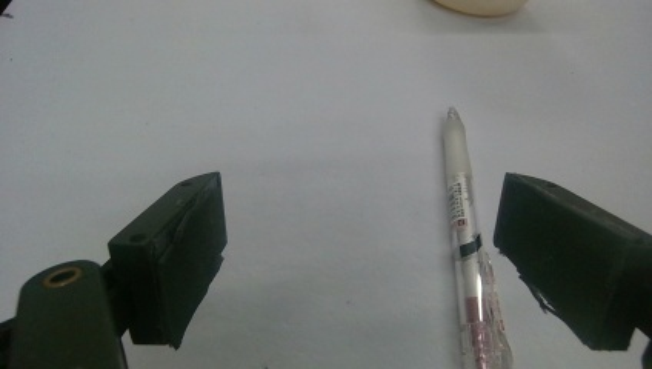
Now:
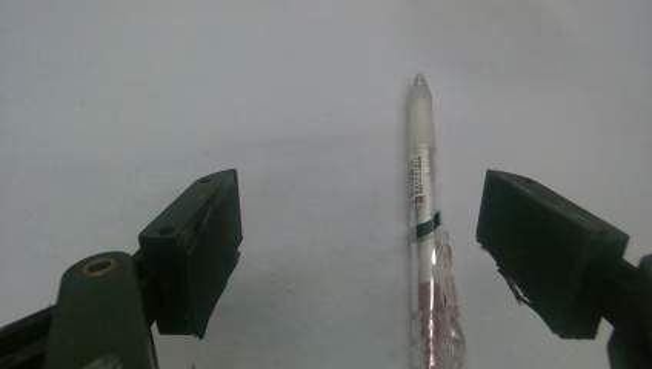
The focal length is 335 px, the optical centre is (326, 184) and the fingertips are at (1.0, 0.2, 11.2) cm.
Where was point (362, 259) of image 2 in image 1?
[410, 274]
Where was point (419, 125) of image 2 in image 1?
[455, 154]
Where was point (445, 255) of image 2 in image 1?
[487, 274]
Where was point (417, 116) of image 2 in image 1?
[453, 147]
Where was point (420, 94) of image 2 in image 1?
[454, 126]
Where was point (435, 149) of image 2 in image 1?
[472, 176]
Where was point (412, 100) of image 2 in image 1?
[447, 132]
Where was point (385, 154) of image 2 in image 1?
[424, 179]
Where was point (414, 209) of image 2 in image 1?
[456, 231]
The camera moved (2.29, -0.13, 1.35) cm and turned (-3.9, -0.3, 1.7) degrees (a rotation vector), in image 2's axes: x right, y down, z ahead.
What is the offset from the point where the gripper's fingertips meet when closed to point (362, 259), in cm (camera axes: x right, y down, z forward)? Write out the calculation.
In image 1: (410, 274)
Lens distortion: small
Without the rotation = (410, 274) rotated by (3.9, 0.3, -1.7) degrees = (413, 248)
Shift in x = 413 - 362 = 51 px
Pixels from centre = 413 - 326 = 87 px
Depth = (focal length · move right - pixels from centre · move ahead) / shift = (335 · 2.29 - 87 · 1.35) / 51 = (767.15 - 117.45) / 51 = 649.7 / 51 = 12.7 cm
Right of the camera = (x - centre x) · depth / focal length = (362 - 326) · 12.7 / 335 = 1.4 cm
Down from the camera = (y - centre y) · depth / focal length = (259 - 184) · 12.7 / 335 = 2.8 cm
From the fingertips = (right, down, depth) - fingertips = (1.4, 2.8, 12.7) - (1.0, 0.2, 11.2) = (0.4, 2.6, 1.5) cm
Would closing now pinch that exact spot? no
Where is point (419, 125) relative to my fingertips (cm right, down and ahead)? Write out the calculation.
In image 1: (455, 154)
Lens distortion: small
Without the rotation = (455, 154) rotated by (3.9, 0.3, -1.7) degrees = (457, 127)
Shift in x = 457 - 419 = 38 px
Pixels from centre = 457 - 326 = 131 px
Depth = (focal length · move right - pixels from centre · move ahead) / shift = (335 · 2.29 - 131 · 1.35) / 38 = (767.15 - 176.85) / 38 = 590.3 / 38 = 15.5 cm
Right of the camera = (x - centre x) · depth / focal length = (419 - 326) · 15.5 / 335 = 4.3 cm
Down from the camera = (y - centre y) · depth / focal length = (125 - 184) · 15.5 / 335 = -2.7 cm
From the fingertips = (right, down, depth) - fingertips = (4.3, -2.7, 15.5) - (1.0, 0.2, 11.2) = (3.3, -2.9, 4.3) cm
Would closing now pinch that exact spot? no
